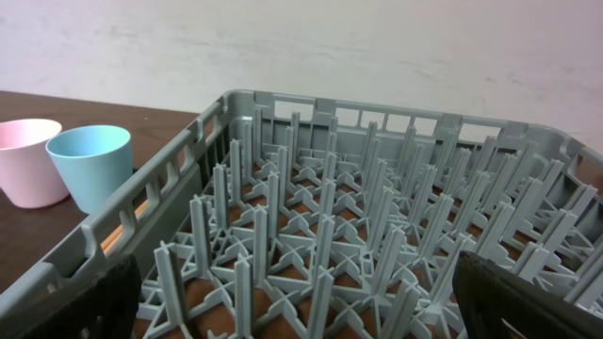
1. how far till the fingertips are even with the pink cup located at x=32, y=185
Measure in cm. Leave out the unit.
21.3
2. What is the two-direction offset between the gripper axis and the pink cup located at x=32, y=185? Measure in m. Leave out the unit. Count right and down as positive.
[-0.286, 0.080]
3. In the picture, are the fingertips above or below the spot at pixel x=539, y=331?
above
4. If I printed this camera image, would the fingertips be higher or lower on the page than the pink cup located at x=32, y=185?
lower
